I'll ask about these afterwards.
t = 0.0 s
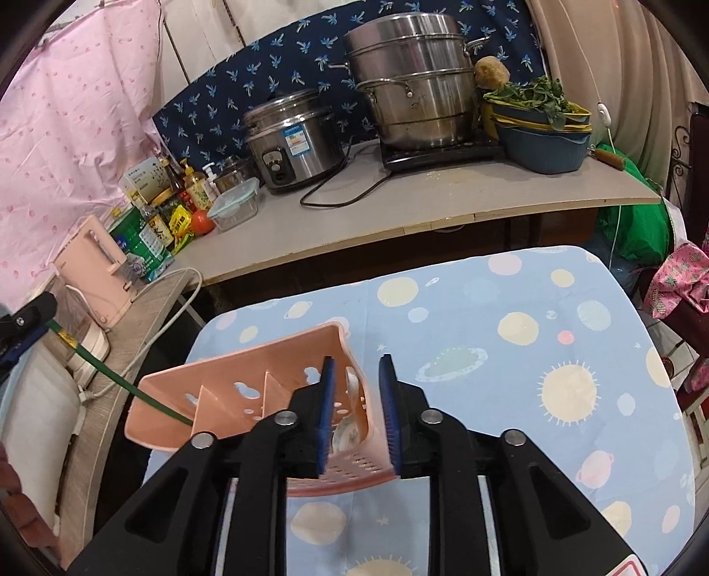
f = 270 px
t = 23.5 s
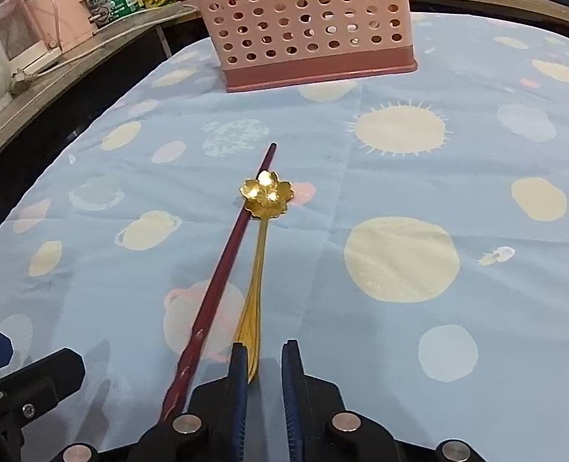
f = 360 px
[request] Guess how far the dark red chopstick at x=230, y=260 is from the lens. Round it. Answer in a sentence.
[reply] The dark red chopstick at x=230, y=260 sits 7 inches from the camera.
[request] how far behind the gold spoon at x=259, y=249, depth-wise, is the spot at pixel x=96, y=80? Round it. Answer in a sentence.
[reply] Relative to the gold spoon at x=259, y=249, the spot at pixel x=96, y=80 is further back by 15 inches.
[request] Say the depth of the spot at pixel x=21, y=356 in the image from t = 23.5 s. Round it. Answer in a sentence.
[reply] The distance from the camera to the spot at pixel x=21, y=356 in the image from t = 23.5 s is 6 inches.
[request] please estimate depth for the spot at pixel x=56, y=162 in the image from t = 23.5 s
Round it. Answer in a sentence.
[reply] Relative to the camera, the spot at pixel x=56, y=162 in the image from t = 23.5 s sits at a depth of 13 inches.
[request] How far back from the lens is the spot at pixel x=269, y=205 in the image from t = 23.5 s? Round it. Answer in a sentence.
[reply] The spot at pixel x=269, y=205 in the image from t = 23.5 s has a depth from the camera of 8 inches.
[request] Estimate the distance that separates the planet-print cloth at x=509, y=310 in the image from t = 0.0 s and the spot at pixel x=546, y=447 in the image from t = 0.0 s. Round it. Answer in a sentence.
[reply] The spot at pixel x=546, y=447 in the image from t = 0.0 s lies at a distance from the planet-print cloth at x=509, y=310 in the image from t = 0.0 s of about 6 inches.
